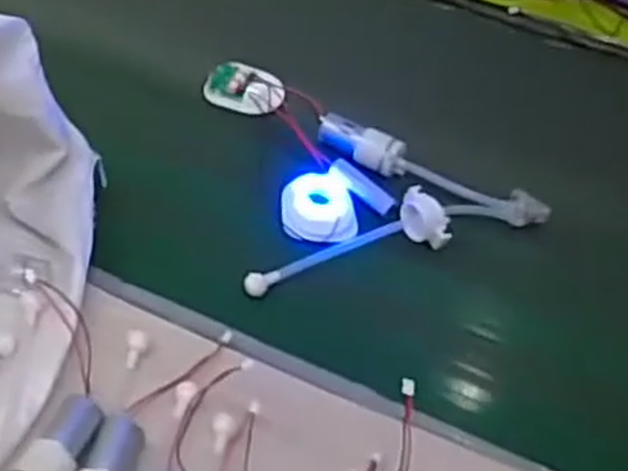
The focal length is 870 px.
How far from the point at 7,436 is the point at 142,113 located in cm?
51.7

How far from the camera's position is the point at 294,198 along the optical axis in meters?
0.59

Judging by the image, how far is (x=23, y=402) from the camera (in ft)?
1.47

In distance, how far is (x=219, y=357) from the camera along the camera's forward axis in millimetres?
491

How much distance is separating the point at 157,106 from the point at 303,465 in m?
0.50

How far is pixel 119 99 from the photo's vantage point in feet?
2.96

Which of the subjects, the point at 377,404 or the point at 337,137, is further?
the point at 337,137

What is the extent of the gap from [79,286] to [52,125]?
0.11 metres

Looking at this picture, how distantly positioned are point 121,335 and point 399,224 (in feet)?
0.68

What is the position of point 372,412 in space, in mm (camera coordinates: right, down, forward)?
(30, 94, 485)

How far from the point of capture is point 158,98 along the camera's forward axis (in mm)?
887

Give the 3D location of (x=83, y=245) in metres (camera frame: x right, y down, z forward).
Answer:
(-0.134, 0.006, 0.495)

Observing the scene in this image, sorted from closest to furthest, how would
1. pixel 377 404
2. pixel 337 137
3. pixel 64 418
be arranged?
1. pixel 64 418
2. pixel 377 404
3. pixel 337 137

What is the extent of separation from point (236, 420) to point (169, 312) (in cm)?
8.6

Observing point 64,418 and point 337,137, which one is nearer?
point 64,418

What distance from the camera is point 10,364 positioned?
1.525 feet

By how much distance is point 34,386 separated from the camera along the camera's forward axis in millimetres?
453

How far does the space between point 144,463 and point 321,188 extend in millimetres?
228

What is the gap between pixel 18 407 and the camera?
1.459 ft

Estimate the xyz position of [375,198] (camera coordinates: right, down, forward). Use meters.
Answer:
(0.040, -0.025, 0.600)

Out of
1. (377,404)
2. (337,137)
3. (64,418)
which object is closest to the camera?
(64,418)

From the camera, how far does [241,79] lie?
665 mm
